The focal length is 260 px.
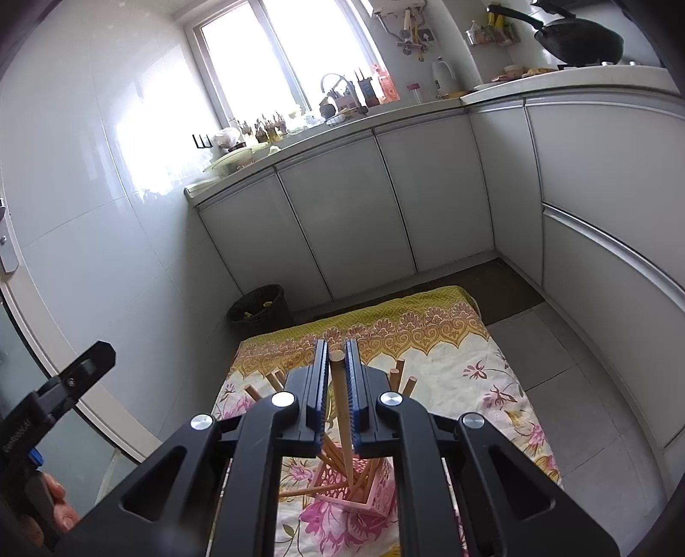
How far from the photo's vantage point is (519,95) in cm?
45.5

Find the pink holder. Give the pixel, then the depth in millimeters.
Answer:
[377,493], 221 millimeters

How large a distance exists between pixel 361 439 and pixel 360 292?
1.147 meters

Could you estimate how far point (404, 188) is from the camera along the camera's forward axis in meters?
0.974

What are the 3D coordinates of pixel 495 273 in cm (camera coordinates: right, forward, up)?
(72.9, 106.2, 4.8)

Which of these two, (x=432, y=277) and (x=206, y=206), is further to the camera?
(x=432, y=277)

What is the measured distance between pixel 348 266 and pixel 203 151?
1000 mm

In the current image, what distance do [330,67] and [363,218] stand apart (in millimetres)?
1108

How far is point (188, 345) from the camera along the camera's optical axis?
771mm

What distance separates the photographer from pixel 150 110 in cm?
75.1

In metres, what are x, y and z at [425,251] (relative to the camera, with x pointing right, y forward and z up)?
(0.385, 1.108, 0.141)

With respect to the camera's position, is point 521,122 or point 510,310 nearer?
point 521,122

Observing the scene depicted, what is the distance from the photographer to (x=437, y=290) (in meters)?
0.618

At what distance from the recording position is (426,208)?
101.3cm

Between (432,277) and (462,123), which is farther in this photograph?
(432,277)

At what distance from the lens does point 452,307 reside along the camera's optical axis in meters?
0.547

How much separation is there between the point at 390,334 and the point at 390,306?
0.085m

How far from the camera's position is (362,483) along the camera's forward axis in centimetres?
24.2
